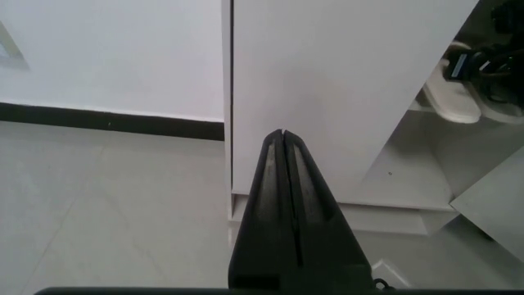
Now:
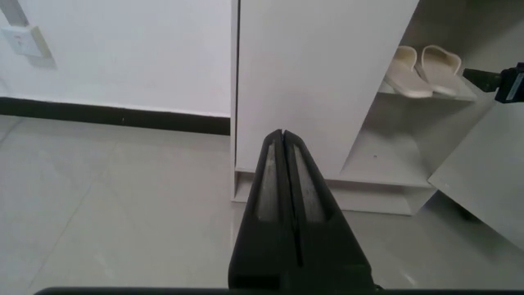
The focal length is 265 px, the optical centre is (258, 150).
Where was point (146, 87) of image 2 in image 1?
[131, 89]
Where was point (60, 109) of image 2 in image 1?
[38, 113]
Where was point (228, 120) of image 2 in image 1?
[222, 125]
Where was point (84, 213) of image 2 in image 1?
[63, 235]
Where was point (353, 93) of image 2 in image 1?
[373, 116]
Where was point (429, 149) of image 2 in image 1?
[454, 169]
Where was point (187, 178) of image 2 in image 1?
[179, 193]
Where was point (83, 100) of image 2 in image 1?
[62, 103]
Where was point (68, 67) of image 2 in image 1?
[41, 67]
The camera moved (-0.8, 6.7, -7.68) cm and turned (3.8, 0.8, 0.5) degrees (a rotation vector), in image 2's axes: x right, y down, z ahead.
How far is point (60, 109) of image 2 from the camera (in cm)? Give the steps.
Match in image 1: (38, 113)
Lens distortion: small
With the camera's turn undone = (38, 113) rotated by (-3.8, -0.8, -0.5) degrees = (33, 132)
Parallax in x = 33 - 60 = -27 px
Pixels from centre = 33 - 258 = -225 px
Depth = (focal length * move right - pixels from centre * move ahead) / parallax = (265 * (-0.8) - (-225) * (-7.68)) / (-27) = (-212 - 1728) / (-27) = -1940 / (-27) = 71.9 cm
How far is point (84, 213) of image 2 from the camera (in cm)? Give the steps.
Match in image 1: (63, 235)
Lens distortion: small
With the camera's turn undone = (63, 235) rotated by (-3.8, -0.8, -0.5) degrees = (53, 258)
Parallax in y = 258 - 213 = 45 px
Pixels from centre = 258 - 150 = 108 px
Depth = (focal length * move down - pixels from centre * move ahead) / parallax = (265 * 6.7 - 108 * (-7.68)) / 45 = (1775.5 - (-829.44)) / 45 = 2604.94 / 45 = 57.9 cm
